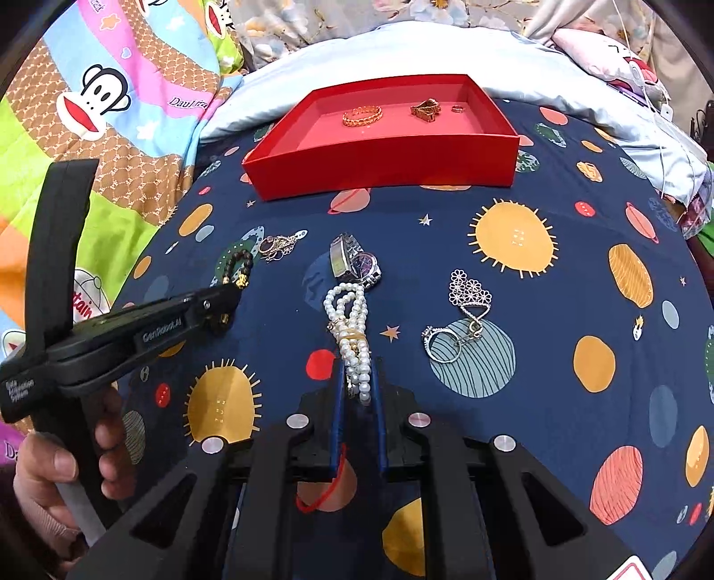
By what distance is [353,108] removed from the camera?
0.354 metres

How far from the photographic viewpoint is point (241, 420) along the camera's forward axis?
14.8 cm

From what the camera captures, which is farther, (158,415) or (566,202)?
(566,202)

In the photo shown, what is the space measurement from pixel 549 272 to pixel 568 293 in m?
0.019

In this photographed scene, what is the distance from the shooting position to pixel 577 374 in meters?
0.117

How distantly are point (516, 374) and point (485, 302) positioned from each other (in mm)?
48

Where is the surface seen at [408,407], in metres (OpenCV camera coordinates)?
(0.017, 0.036, 0.088)

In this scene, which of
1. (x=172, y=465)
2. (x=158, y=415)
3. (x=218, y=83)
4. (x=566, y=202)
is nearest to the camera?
(x=172, y=465)

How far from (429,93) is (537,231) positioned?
0.958 feet

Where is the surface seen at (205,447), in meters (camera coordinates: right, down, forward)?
(-0.044, 0.042, 0.061)

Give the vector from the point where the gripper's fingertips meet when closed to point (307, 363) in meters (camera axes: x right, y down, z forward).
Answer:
(-0.032, 0.001, 0.031)

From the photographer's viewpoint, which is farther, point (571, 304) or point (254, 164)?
point (254, 164)

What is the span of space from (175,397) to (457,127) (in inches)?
15.50

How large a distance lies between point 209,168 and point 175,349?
1.096 feet

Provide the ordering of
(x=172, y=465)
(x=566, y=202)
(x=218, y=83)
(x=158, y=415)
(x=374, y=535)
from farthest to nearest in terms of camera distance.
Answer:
(x=218, y=83) > (x=566, y=202) > (x=158, y=415) > (x=172, y=465) > (x=374, y=535)

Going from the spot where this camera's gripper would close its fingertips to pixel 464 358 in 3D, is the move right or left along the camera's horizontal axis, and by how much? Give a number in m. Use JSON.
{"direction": "right", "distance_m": 0.057}

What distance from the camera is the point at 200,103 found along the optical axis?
445mm

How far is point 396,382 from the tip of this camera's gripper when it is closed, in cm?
2.5

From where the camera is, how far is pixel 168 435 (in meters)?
0.149

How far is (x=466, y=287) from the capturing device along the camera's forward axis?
6.38 inches

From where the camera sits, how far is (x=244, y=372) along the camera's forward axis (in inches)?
6.51

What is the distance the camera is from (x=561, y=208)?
6.99 inches

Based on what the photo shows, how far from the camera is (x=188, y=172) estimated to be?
397mm

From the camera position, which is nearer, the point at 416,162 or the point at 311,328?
the point at 311,328

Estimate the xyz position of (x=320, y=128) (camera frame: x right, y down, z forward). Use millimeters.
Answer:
(-54, -245, 337)

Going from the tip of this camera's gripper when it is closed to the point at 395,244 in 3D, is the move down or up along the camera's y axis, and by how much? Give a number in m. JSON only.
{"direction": "up", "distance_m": 0.076}

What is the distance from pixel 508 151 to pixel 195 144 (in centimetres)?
52.8
